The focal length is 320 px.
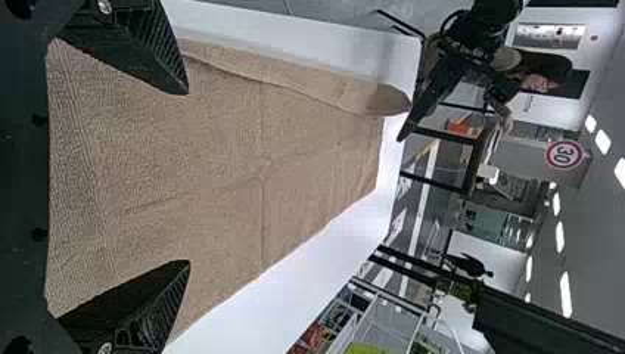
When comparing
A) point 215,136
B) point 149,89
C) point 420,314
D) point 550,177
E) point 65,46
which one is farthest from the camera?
point 550,177

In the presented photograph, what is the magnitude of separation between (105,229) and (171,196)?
2.44 inches

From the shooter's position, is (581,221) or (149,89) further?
(581,221)

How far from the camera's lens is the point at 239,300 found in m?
0.447

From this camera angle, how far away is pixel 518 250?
371.81 inches

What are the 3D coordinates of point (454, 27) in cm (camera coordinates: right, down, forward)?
(27.5, -29.7, 63.6)

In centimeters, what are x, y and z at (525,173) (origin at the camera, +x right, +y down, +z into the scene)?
(441.0, -5.1, 673.2)

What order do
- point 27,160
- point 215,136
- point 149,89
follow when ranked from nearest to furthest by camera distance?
point 27,160 → point 149,89 → point 215,136

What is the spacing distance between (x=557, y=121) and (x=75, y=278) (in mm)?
8776

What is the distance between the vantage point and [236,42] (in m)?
0.327

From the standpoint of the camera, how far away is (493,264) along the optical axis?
9.748 metres

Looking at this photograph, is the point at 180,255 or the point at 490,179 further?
the point at 490,179

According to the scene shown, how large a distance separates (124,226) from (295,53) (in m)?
0.280

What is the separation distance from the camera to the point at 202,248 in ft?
1.178

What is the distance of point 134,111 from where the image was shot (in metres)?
0.256

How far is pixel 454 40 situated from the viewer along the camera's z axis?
2.079 feet

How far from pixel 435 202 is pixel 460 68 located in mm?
7267

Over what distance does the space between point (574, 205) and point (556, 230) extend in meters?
0.898

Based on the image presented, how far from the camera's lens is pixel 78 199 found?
0.781 ft

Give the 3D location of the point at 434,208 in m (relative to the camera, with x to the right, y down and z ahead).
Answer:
(2.695, 0.762, 7.381)

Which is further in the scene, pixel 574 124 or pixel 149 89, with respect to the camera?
pixel 574 124

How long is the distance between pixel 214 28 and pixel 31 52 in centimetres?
23.0

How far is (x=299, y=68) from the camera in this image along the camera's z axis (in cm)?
42.0
